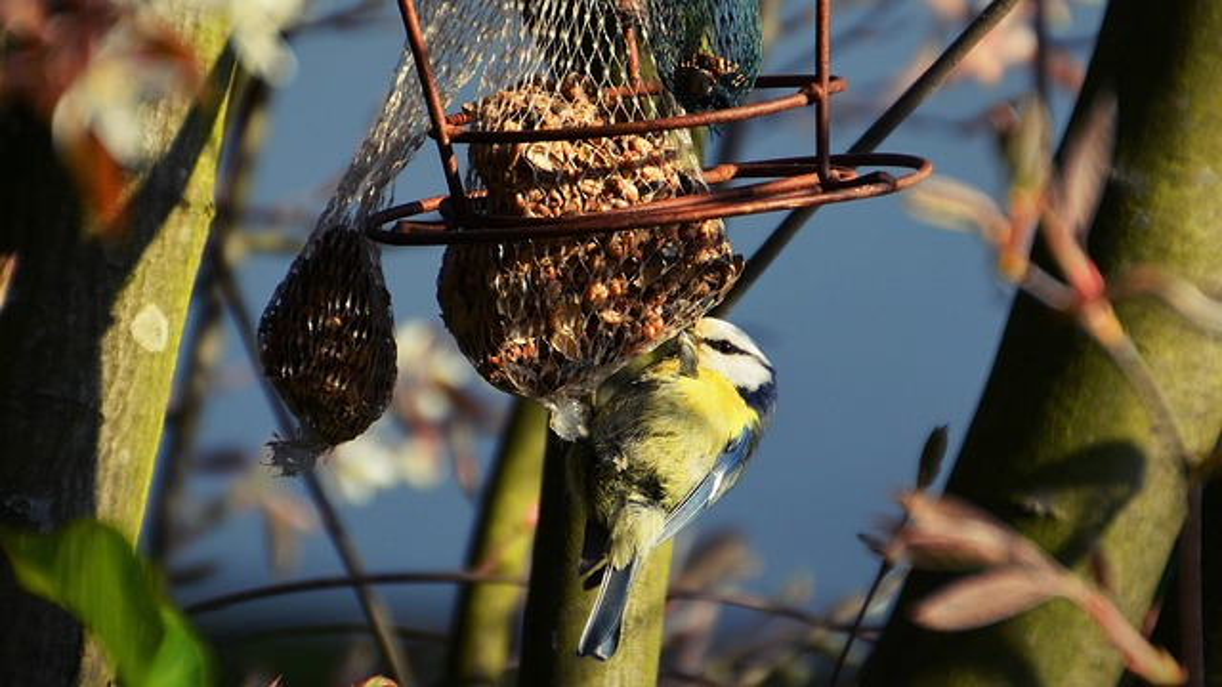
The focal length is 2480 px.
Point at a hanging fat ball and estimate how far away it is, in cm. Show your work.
Location: (575, 279)
Edge pixels: (556, 432), (594, 88)
Span in pixels = √((594 − 556)² + (432 − 88)²) = 346 px
Real span ≈ 9.6 cm
Distance = focal length × real span ÷ span in pixels = 2480 × 9.6 ÷ 346 = 68.8 cm
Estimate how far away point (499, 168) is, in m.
0.690
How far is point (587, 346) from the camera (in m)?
0.692
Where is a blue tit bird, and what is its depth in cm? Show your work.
Location: (669, 455)
Edge pixels: (577, 649), (737, 329)
Span in pixels = √((737 − 577)² + (649 − 329)²) = 358 px
Real span ≈ 12.0 cm
Distance = focal length × real span ÷ span in pixels = 2480 × 12.0 ÷ 358 = 83.1 cm
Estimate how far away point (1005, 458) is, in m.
0.701
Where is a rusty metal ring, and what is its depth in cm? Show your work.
Location: (669, 210)
Edge pixels: (371, 237), (932, 168)
Span in pixels = √((932 − 371)² + (237 − 168)²) = 565 px
Real span ≈ 14.8 cm
Distance = focal length × real span ÷ span in pixels = 2480 × 14.8 ÷ 565 = 65.0 cm
